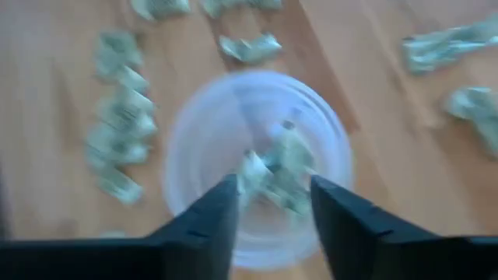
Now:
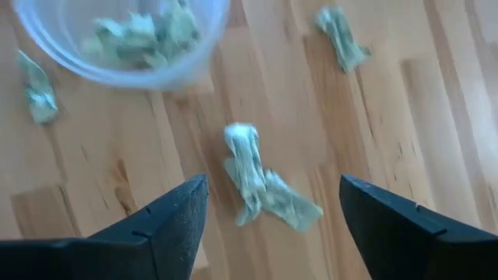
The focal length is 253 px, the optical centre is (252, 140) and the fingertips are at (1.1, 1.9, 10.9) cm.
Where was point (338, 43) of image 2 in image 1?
[484, 131]
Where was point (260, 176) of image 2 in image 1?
out of view
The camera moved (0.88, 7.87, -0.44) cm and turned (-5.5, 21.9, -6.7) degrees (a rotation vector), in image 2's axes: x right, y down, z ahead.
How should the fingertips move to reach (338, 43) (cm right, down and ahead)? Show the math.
In image 1: (484, 131)
Lens distortion: small
With the camera's turn undone = (484, 131) rotated by (5.5, -21.9, 6.7) degrees = (349, 127)
Disparity in y = 127 - 43 = 84 px
Pixels from centre = 127 - 140 = -13 px
Depth = (focal length * move down - pixels from centre * move ahead) / disparity = (253 * 7.87 - (-13) * (-0.44)) / 84 = (1991.11 - 5.72) / 84 = 1985.39 / 84 = 23.6 cm
Right of the camera: about 8.0 cm
Down from the camera: about -9.2 cm
Offset = (right, down, depth) - fingertips = (8.0, -9.2, 23.6) - (1.1, 1.9, 10.9) = (6.9, -11.1, 12.7) cm
Between the fingers? no
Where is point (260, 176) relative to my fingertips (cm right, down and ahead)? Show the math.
In image 1: out of view, so can't triangulate
Depth by eye: about 21.6 cm
Right of the camera = (x - centre x) * depth / focal length = (260 - 252) * 21.6 / 253 = 0.7 cm
Down from the camera = (y - centre y) * depth / focal length = (176 - 140) * 21.6 / 253 = 3.1 cm
Offset = (right, down, depth) - fingertips = (0.7, 3.1, 21.6) - (1.1, 1.9, 10.9) = (-0.4, 1.2, 10.7) cm
Between the fingers? no
